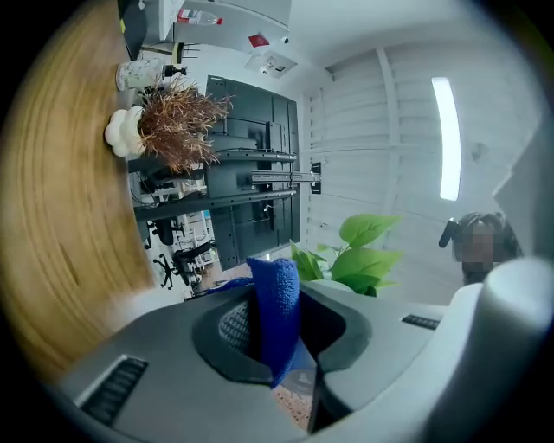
Which one is less deep in the scene, the surface at <363, 121> or the surface at <247, 138>?
A) the surface at <247, 138>
B) the surface at <363, 121>
A)
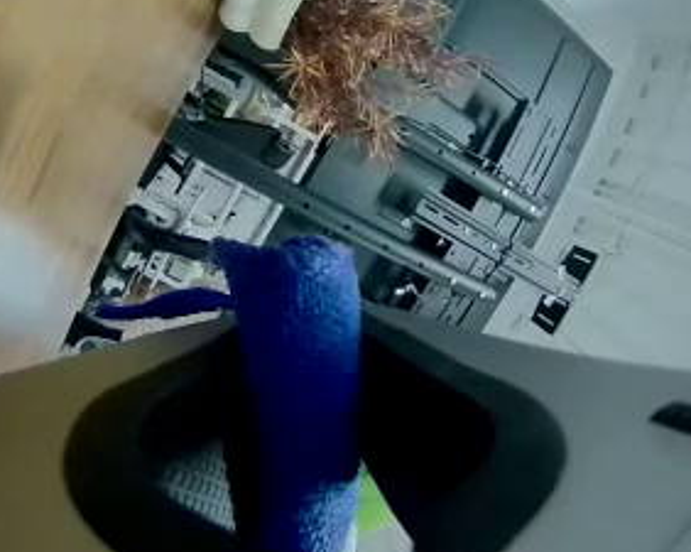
Which one is less deep in the scene, the blue cloth seen at <302, 418> or the surface at <486, 82>?
A) the blue cloth seen at <302, 418>
B) the surface at <486, 82>
A)
